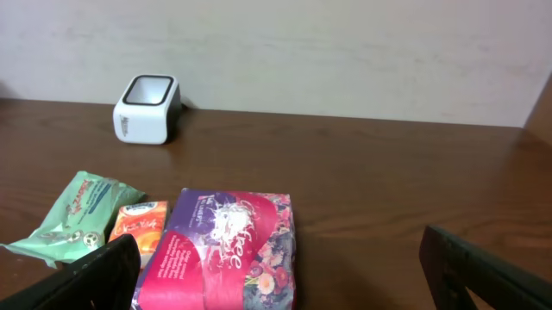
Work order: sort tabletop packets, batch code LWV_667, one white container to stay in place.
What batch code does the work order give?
LWV_667

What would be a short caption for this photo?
Colourful packets and a small white container on a dark wooden table

Along the viewing direction, how far away is the surface at (197, 52)?
534 millimetres or so.

How far does the pink tissue pack at (223, 253) sit from the surface at (472, 106)?
~606 millimetres

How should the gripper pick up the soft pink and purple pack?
Grip it gently by its sides so the soft wrapping isn't crushed or torn.

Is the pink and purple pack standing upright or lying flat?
lying flat

What's the depth of the pink tissue pack at (223, 253) in this frame?
It's roughly 222 millimetres from the lens.

What's the depth to the surface at (45, 109)?
Roughly 561 millimetres.

